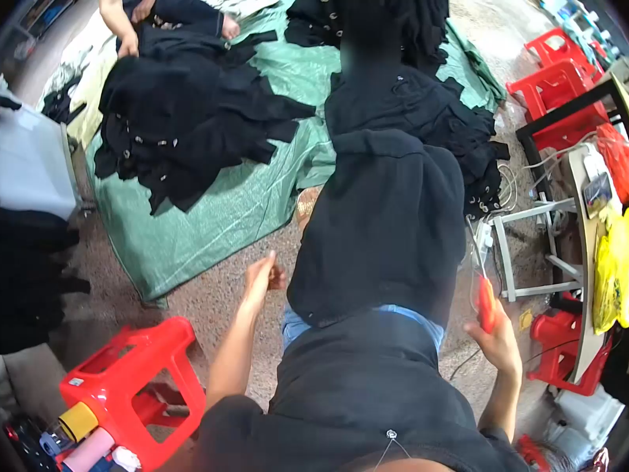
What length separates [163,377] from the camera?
71.9 centimetres

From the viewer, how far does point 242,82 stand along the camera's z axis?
2.018 feet

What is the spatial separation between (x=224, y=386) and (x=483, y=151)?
1.014 m

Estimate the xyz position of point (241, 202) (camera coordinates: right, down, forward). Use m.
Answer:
(-0.247, -0.113, 0.790)

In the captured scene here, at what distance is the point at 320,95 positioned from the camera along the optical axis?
0.770 m

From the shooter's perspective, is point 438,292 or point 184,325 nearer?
point 438,292

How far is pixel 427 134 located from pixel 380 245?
583mm

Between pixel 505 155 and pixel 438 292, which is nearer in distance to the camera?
pixel 438 292

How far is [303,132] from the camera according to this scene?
0.769m

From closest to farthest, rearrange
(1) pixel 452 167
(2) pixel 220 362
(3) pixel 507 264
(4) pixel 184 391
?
(2) pixel 220 362, (1) pixel 452 167, (4) pixel 184 391, (3) pixel 507 264

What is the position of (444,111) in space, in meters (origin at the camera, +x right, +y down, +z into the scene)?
(0.480, -0.462, 0.713)

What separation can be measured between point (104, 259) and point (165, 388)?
1.990 ft

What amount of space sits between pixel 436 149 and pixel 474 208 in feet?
1.704

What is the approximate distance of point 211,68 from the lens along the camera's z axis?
0.489 m

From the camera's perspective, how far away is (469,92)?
2.548ft

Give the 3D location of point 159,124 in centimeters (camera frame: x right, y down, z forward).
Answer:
(-40.7, -29.7, 49.2)

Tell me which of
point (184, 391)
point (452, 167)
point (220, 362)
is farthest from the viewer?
point (184, 391)

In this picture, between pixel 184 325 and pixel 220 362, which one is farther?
pixel 184 325

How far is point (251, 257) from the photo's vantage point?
30.88 inches

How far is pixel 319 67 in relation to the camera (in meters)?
0.776

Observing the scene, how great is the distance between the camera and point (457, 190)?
39.7cm

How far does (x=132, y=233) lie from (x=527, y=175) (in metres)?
1.753

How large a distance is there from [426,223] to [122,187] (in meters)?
1.057
